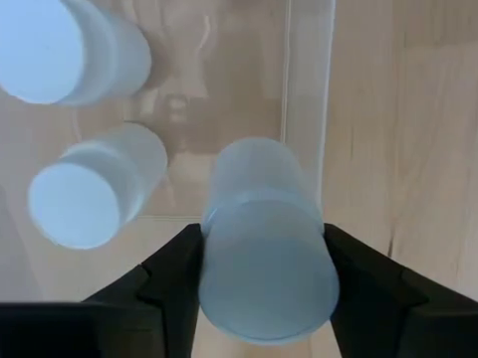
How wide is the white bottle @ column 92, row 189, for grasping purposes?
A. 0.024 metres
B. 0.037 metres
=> B
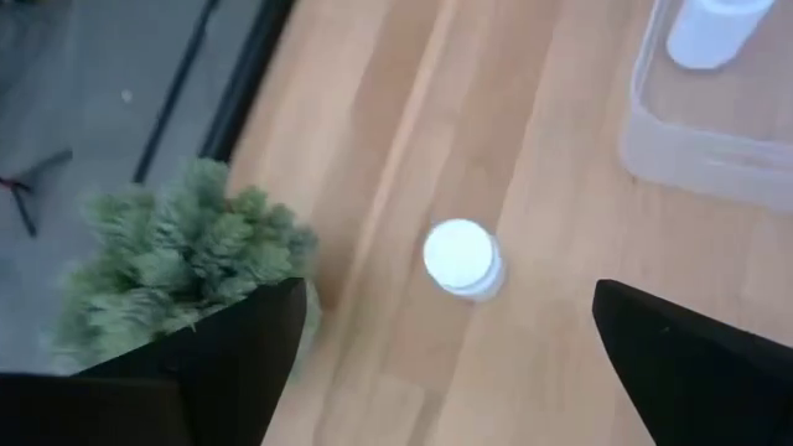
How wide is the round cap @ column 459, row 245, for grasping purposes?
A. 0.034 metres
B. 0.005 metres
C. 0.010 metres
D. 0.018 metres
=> A
